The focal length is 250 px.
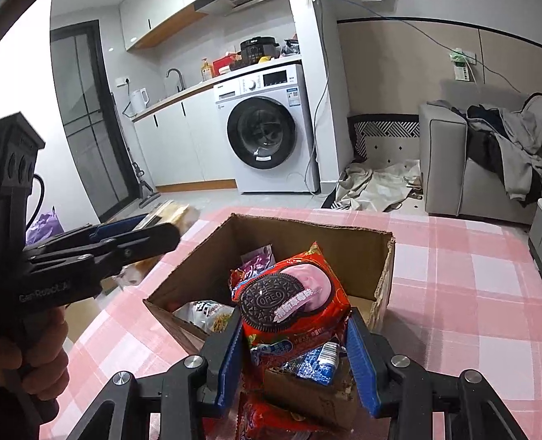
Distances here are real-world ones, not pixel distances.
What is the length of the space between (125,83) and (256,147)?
6.291ft

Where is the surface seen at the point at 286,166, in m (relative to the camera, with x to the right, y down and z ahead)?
(0.114, -0.405, 1.882)

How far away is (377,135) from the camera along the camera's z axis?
1916 mm

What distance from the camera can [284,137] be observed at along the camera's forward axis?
66.73 inches

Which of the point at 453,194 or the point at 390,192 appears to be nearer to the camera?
the point at 453,194

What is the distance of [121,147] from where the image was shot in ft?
8.00

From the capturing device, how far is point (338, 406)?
131 millimetres

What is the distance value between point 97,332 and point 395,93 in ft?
7.25

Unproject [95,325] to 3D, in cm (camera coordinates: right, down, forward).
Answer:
(-35.9, 19.1, 38.3)

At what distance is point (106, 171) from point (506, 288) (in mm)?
3100

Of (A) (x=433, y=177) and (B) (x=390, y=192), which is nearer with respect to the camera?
(A) (x=433, y=177)

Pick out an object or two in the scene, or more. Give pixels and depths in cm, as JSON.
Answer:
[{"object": "cardboard box", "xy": [309, 231], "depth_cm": 29.3}, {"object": "red Oreo packet", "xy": [290, 301], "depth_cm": 10.0}, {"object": "table", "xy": [469, 297], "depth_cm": 26.0}]

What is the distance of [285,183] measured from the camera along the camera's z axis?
1.97 metres

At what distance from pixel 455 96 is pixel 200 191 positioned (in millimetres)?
2462

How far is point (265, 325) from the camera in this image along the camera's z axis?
95mm

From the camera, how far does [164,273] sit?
48.3cm

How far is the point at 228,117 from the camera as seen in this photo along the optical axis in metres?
1.82

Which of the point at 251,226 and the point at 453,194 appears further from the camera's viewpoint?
the point at 453,194
